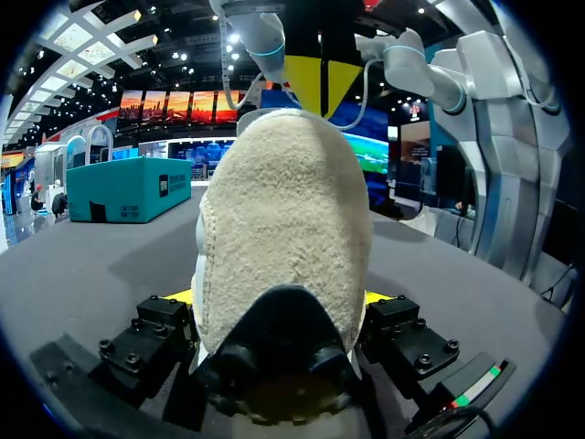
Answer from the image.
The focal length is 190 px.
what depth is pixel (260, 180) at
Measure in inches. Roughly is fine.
2 in
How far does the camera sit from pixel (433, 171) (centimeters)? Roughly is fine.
177 cm
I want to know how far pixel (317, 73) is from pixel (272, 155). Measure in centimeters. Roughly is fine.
6 cm
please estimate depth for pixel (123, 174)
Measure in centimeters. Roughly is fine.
29 cm
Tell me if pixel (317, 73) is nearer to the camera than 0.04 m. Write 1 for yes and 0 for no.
0
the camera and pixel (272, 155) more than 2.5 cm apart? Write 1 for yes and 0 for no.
1
